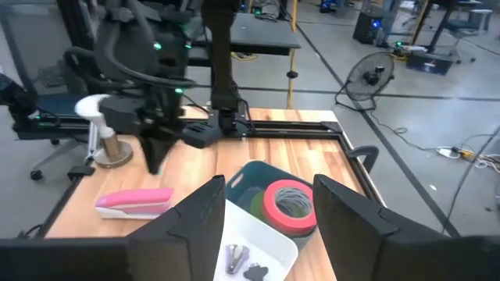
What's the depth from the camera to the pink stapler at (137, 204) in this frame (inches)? 20.3
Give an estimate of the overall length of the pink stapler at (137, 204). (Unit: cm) 15.9
